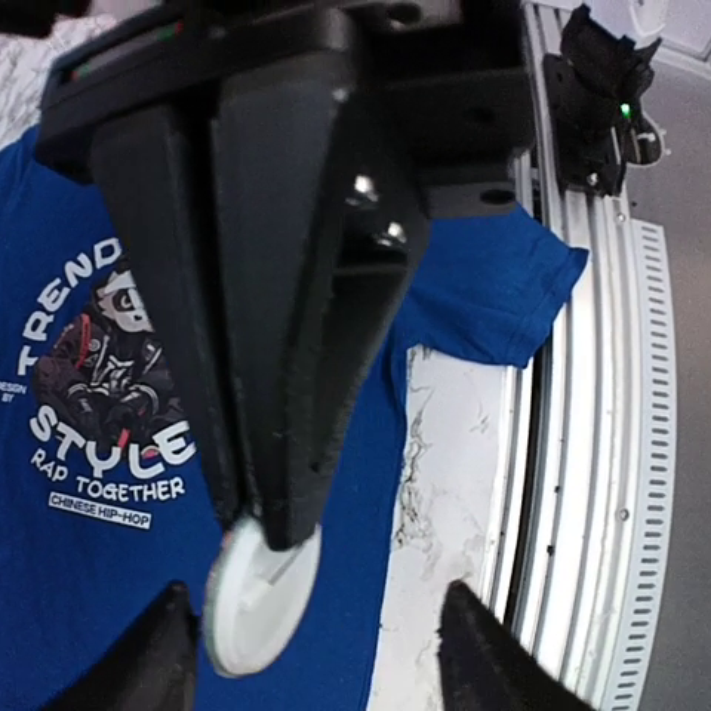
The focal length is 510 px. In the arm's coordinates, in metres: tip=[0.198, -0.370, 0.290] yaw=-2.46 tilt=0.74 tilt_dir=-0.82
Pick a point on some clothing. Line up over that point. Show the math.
Clothing: at (58, 510)
Going straight down, the gripper lands at: (341, 531)
Error right in the image ≈ -0.231 m
Error up in the image ≈ 0.003 m
Image right, in the arm's axes = (cos(yaw), sin(yaw)) = (cos(-2.46), sin(-2.46)) = (-0.777, -0.630)
Image up, in the arm's axes = (-sin(yaw), cos(yaw)) = (0.630, -0.777)
Move = error right * image right + error up * image up = -0.231 * (-0.777, -0.630) + 0.003 * (0.630, -0.777) = (0.181, 0.143) m
Goal = tip + move = (0.198, -0.370) + (0.181, 0.143) = (0.379, -0.227) m
Length of the move = sqrt(0.181^2 + 0.143^2) = 0.231 m
Lined up to begin with (within 0.02 m)? 0.231 >= 0.02, so no
